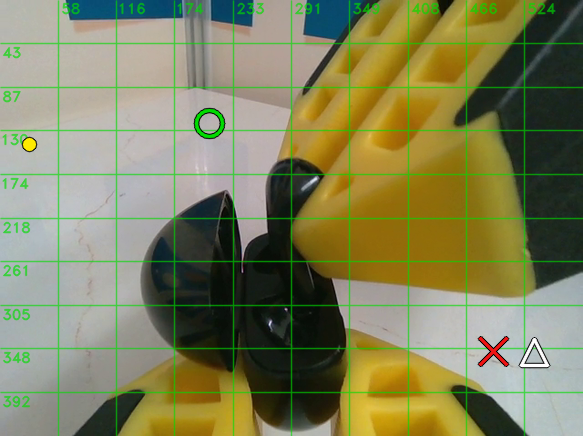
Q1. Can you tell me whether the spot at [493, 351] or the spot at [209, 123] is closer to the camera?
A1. the spot at [493, 351]

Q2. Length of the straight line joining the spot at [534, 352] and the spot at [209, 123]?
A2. approx. 51.2 centimetres

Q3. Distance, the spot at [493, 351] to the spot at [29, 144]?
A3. approx. 53.9 centimetres

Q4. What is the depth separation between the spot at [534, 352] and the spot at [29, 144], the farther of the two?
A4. approx. 19.9 centimetres

